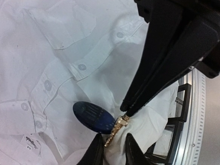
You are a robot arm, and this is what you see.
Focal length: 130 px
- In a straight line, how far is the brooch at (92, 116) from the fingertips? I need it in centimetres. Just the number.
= 2.7
